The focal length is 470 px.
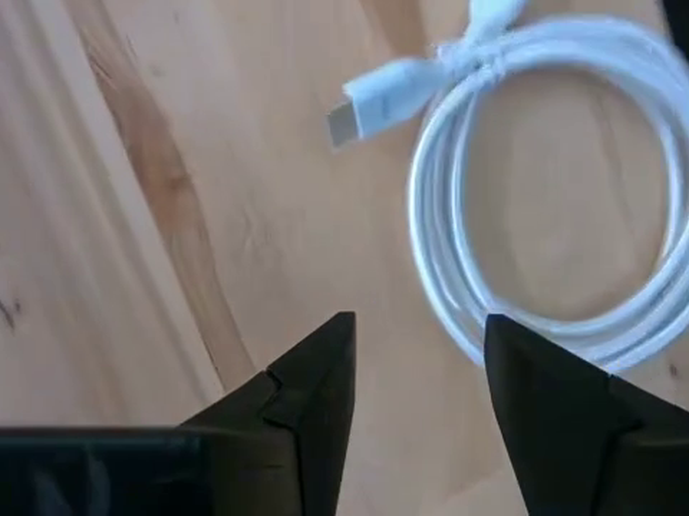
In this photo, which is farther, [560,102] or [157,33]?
[560,102]

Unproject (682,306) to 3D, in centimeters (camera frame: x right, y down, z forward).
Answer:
(14.5, 2.1, 18.8)

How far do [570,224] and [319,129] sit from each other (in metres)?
0.113

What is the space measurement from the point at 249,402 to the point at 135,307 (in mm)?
109

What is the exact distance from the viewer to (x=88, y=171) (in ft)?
0.516

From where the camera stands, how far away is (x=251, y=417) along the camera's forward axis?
6.2cm

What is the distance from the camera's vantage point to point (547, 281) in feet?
0.622

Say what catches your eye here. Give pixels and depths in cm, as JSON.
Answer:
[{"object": "coil", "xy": [570, 201], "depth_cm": 19.2}]

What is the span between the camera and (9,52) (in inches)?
6.04

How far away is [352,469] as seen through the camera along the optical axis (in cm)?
17.3

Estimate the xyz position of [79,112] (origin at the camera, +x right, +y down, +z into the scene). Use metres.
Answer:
(-0.086, -0.047, 0.157)

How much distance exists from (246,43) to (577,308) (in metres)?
0.169

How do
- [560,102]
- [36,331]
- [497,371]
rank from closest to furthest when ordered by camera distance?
1. [497,371]
2. [36,331]
3. [560,102]

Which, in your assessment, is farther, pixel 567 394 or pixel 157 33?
pixel 157 33

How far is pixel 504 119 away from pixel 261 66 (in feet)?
0.320

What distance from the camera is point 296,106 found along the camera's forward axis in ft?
0.560

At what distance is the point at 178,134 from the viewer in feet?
0.535

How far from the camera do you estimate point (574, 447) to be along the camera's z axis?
0.202ft
